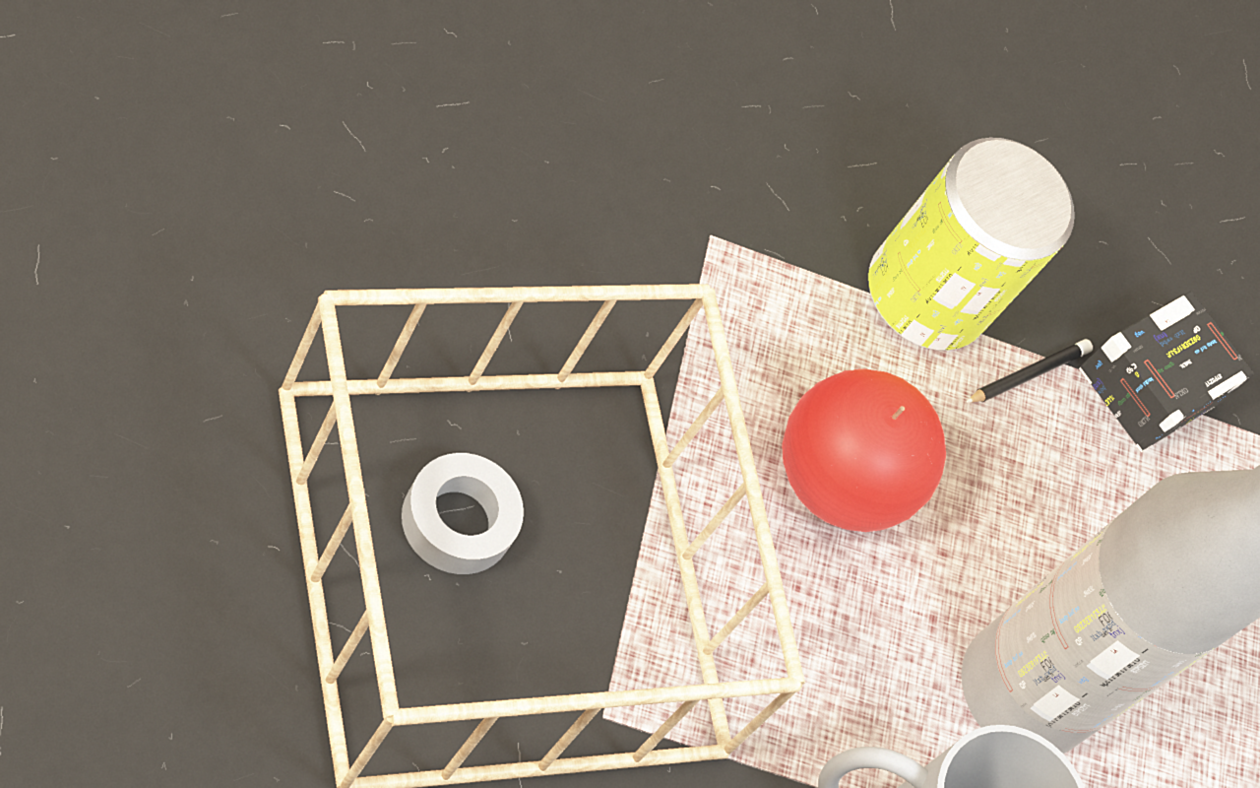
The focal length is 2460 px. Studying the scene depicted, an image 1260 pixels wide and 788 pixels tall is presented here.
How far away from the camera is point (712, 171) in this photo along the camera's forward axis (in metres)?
1.366

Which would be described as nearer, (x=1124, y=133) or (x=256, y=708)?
(x=256, y=708)

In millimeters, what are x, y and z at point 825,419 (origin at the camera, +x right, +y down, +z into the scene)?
(98, 13, 1234)

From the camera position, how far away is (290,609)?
1169 mm

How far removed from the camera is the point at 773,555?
114.4 centimetres

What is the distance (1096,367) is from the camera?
4.497 feet

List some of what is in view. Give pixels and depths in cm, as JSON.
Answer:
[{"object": "can", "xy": [971, 243], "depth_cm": 126.8}, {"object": "pen", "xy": [1032, 371], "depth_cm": 136.2}]

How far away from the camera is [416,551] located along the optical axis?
120.0cm

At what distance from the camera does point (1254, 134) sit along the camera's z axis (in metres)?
1.512

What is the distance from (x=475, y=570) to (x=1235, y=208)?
55.6cm

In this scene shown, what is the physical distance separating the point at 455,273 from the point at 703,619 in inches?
8.82

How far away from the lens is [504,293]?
45.77 inches

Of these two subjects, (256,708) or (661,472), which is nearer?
(256,708)

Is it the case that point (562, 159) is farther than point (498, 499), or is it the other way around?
point (562, 159)

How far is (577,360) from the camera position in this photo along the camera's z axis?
4.074 feet

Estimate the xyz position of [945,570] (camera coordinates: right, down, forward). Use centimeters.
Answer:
(16.6, 9.3, 129.4)

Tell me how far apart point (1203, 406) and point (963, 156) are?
207 millimetres

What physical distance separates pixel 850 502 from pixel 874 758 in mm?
156
